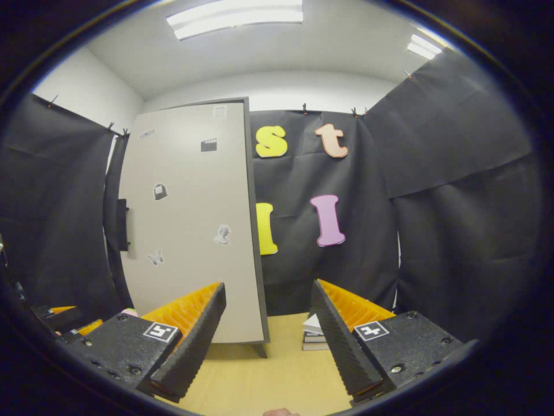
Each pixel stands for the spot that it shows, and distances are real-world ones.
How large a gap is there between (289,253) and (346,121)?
37.20 inches

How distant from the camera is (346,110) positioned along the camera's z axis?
102.2 centimetres

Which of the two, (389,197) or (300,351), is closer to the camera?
(300,351)

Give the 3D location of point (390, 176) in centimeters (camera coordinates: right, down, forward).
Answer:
(57.7, -18.2, 79.9)

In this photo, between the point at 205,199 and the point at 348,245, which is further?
the point at 348,245

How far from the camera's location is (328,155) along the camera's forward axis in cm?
93.3

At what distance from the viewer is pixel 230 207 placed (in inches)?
16.74

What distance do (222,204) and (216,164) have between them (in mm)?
120

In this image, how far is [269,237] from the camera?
0.84m

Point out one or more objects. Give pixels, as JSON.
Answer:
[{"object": "cabinet", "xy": [188, 225]}]

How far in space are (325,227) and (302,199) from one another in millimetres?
191

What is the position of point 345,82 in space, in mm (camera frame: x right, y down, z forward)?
(564, -1119, 1074)

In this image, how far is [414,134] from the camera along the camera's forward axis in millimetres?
614

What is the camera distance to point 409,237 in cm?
68.5

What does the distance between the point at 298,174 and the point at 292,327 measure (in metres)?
0.80

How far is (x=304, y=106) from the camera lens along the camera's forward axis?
1.05m

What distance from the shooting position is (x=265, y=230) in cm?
84.7

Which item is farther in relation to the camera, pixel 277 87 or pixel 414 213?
pixel 277 87
